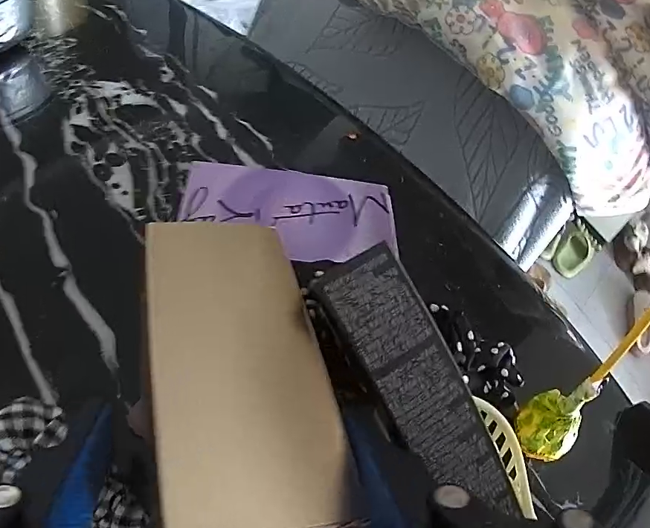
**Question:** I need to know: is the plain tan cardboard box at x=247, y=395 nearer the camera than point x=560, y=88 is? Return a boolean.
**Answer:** true

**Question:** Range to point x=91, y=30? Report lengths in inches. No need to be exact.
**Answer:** Close to 11 in.

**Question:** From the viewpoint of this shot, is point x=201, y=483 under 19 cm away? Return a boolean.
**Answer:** true

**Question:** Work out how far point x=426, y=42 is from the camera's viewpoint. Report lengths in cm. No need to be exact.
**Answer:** Its depth is about 37 cm.

